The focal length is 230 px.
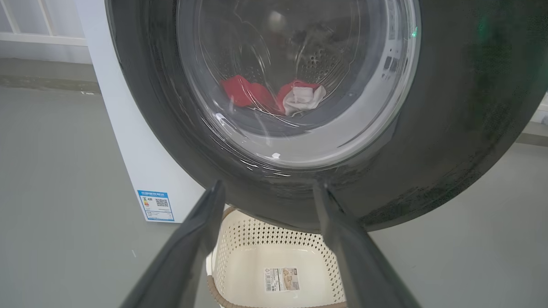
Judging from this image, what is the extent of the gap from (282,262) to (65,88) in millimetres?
1349

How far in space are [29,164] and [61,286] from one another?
0.518 metres

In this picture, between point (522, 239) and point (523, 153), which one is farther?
point (523, 153)

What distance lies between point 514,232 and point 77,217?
1368mm

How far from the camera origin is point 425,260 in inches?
24.51

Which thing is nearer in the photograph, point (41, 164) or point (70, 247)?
point (70, 247)

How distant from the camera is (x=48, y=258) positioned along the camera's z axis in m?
0.522

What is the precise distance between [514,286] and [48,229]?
4.134 ft

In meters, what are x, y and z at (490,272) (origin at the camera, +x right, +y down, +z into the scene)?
(0.604, 0.333, 0.606)

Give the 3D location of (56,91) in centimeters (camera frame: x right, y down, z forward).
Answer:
(-112.8, -32.4, 111.6)

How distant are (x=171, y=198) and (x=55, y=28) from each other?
1.124 metres

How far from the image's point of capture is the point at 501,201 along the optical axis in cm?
83.7

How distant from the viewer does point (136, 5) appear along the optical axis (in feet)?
0.926

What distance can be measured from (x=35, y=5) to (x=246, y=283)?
1.441 m

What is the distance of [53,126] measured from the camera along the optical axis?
91.1 centimetres

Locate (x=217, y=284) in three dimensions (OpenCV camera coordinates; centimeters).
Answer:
(-11.4, 26.2, 45.6)

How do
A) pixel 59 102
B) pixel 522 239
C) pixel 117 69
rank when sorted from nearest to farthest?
1. pixel 117 69
2. pixel 522 239
3. pixel 59 102

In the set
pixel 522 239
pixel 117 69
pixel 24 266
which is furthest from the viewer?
pixel 522 239

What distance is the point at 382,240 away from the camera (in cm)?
66.1

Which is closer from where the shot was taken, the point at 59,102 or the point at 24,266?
the point at 24,266

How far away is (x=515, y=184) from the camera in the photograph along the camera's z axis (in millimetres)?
928

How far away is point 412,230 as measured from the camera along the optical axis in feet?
2.289

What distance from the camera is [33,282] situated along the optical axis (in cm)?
47.7
